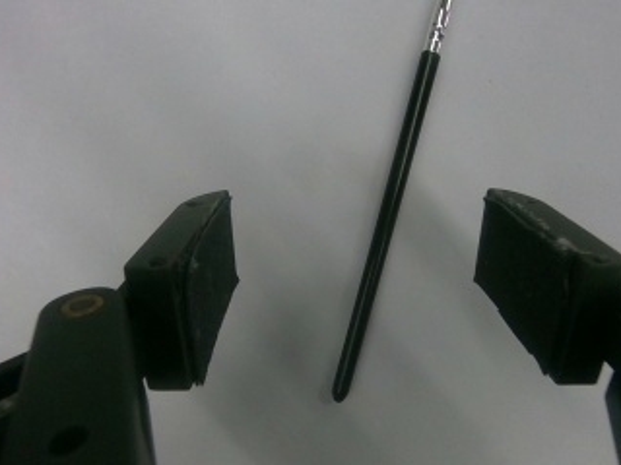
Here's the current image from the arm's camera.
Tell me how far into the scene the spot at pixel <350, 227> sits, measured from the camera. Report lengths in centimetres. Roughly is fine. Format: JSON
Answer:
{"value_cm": 14}
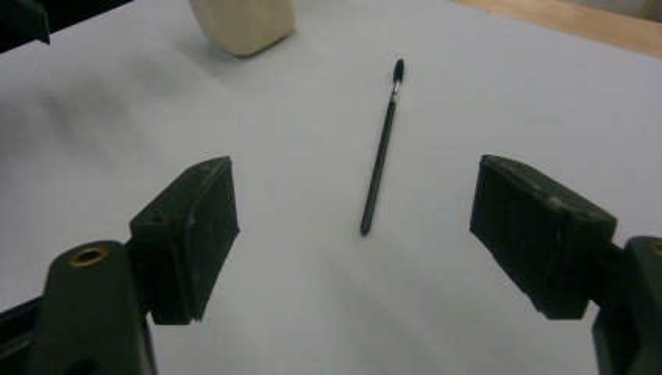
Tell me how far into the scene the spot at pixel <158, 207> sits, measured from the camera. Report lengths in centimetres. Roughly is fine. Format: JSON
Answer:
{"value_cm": 7}
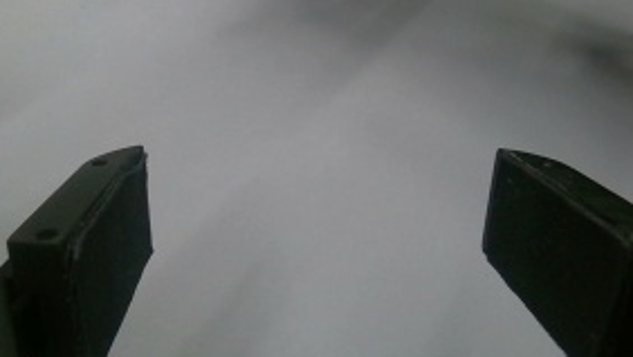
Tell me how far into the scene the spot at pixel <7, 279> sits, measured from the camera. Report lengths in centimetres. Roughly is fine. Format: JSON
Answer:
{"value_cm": 7}
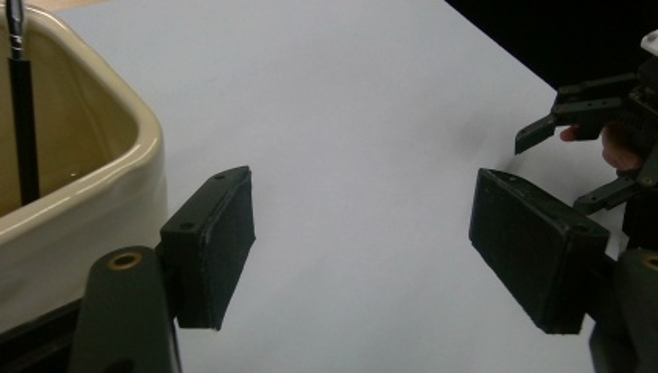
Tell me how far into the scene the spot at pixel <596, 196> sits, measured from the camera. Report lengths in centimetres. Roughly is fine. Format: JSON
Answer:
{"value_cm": 25}
